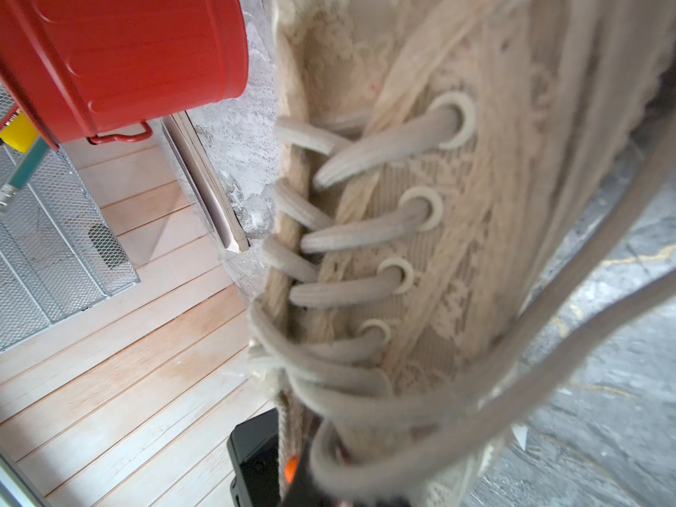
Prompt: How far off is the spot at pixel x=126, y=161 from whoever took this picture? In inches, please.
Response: roughly 22.0 in

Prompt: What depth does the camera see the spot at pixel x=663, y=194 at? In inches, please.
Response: roughly 2.8 in

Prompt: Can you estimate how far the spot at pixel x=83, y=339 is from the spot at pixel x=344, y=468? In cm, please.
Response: roughly 68.0 cm

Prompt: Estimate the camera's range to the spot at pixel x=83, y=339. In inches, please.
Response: roughly 21.2 in

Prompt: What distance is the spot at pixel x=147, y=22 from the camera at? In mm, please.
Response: roughly 146 mm

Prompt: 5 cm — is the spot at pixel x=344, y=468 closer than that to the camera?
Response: no

